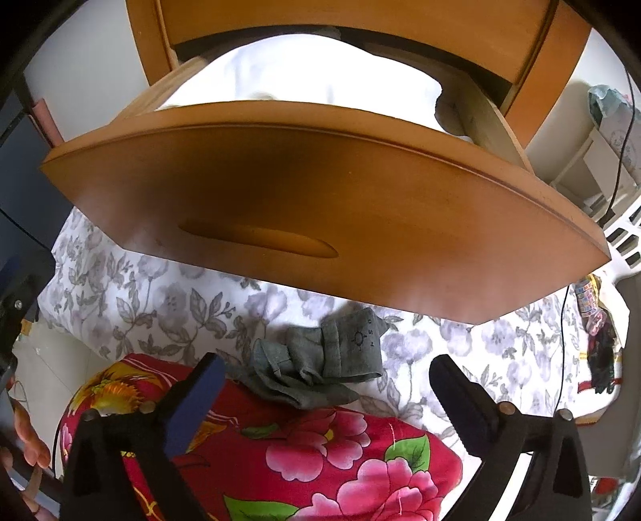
nearer of the point at (168, 408) and the point at (272, 272) ... point at (168, 408)
measured distance the point at (186, 128) to the point at (181, 273) (m) ... 0.313
the point at (152, 299) distance from lens (m) ... 0.311
nearer item, the point at (464, 263) vs the point at (186, 128) ... point at (186, 128)
direct distance the point at (168, 408)–the point at (464, 263) (m) ... 0.143
